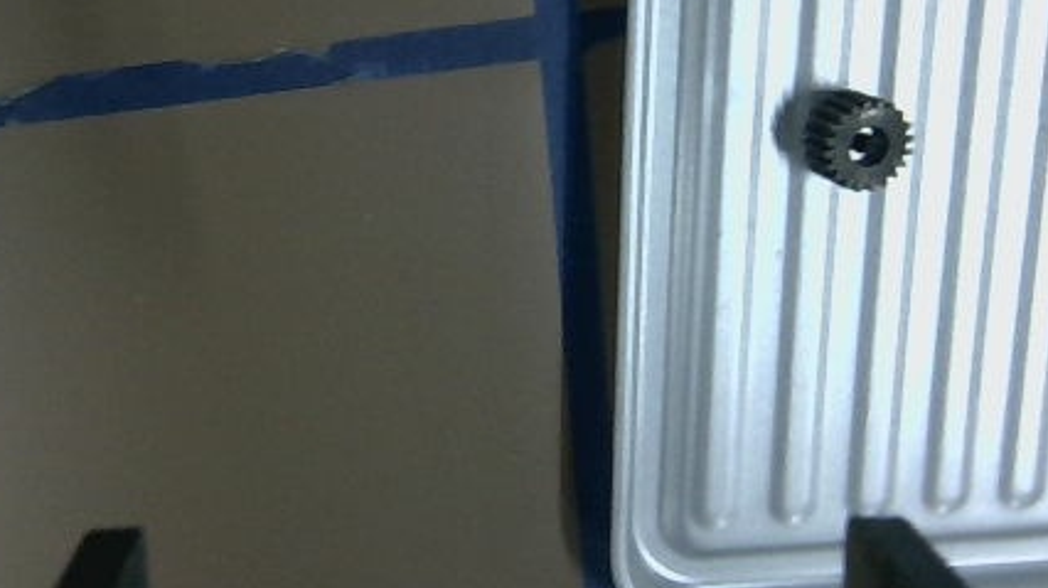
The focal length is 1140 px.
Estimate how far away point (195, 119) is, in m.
0.255
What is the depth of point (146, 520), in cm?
27.6
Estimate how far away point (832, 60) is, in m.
0.261
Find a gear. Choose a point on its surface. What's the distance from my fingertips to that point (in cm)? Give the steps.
Where the fingertips would meet: pixel (487, 547), depth: about 16.0 cm
Gear: pixel (854, 134), depth: about 25.3 cm
Ahead = object depth - fingertip depth = 25.3 - 16.0 = 9.3 cm
Right of the fingertips: about 8.8 cm
Down from the fingertips: about -5.8 cm
Distance = sqrt(ahead^2 + right^2 + down^2) = sqrt(9.3^2 + 8.8^2 + (-5.8)^2) = 14.1 cm
